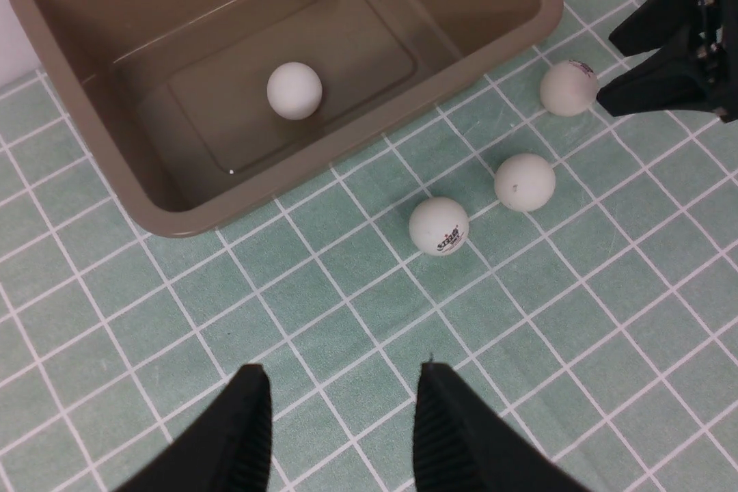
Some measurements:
For the ball at (x=439, y=219), the width is 3.9 cm.
The ball at (x=439, y=219) sits 40.5 cm from the camera.
